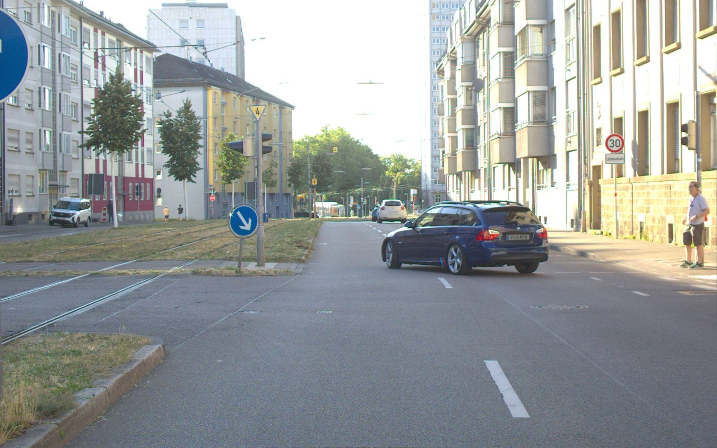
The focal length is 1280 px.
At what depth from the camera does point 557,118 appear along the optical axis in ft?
176

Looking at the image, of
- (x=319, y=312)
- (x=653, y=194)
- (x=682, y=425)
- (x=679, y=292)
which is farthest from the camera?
(x=653, y=194)

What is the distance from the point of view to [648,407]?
30.8 feet

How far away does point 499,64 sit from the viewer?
244 feet

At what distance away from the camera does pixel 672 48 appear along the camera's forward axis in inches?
1390

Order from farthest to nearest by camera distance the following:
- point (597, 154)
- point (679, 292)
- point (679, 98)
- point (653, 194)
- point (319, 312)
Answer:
point (597, 154), point (653, 194), point (679, 98), point (679, 292), point (319, 312)

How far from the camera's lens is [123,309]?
16.6 m

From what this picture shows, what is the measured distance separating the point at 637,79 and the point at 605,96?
5517 millimetres

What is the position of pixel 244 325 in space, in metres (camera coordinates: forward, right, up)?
(14.66, -1.28, -1.21)

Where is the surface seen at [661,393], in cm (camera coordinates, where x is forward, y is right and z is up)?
(1009, 241, -136)

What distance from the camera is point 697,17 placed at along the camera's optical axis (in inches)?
1290

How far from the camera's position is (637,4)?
39.4 metres

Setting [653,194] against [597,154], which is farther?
[597,154]

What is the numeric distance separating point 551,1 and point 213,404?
151ft

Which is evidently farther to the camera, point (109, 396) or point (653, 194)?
point (653, 194)

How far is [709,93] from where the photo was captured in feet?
105

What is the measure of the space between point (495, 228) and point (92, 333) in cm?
1193

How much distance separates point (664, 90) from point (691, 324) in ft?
73.1

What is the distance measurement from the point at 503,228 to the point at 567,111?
3001cm

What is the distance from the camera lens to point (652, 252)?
31.6 metres

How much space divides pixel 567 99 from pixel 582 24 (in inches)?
184

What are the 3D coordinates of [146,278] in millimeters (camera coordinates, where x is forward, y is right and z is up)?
(22835, -3732, -1046)

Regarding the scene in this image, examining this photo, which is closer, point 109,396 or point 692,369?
point 109,396
